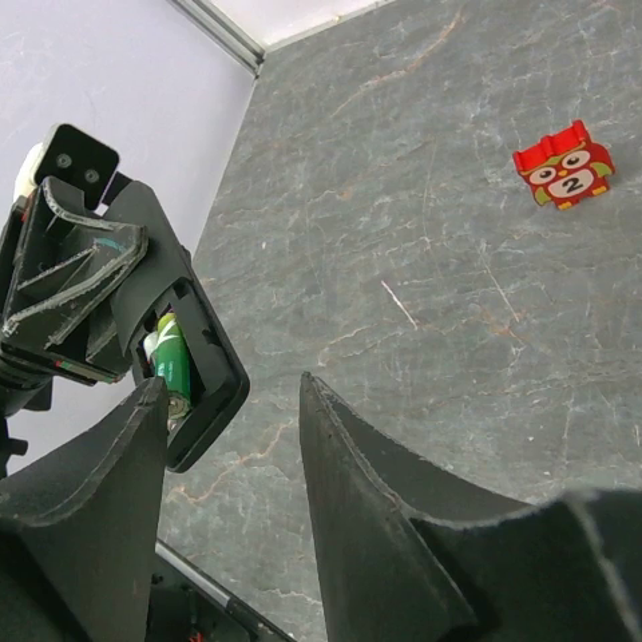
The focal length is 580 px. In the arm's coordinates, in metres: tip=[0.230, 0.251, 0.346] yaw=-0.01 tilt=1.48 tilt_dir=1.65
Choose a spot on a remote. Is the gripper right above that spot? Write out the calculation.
Remote: at (202, 361)
Spot straight below the gripper: (637, 552)
Offset right in the picture ≈ -0.015 m
Offset up in the picture ≈ 0.016 m
Picture right, in the arm's axes = (cos(yaw), sin(yaw)) = (cos(-0.01), sin(-0.01)) = (1.000, -0.010)
Picture up, in the arm's axes = (-sin(yaw), cos(yaw)) = (0.010, 1.000)
Move = offset right × picture right + offset up × picture up = -0.015 × (1.000, -0.010) + 0.016 × (0.010, 1.000) = (-0.015, 0.016) m
New position = tip + move = (0.230, 0.251) + (-0.015, 0.016) = (0.215, 0.267) m
Distance to move = √((-0.015)² + 0.016²) = 0.022 m
Lined up (within 0.02 m)? 0.022 ≥ 0.02, so no
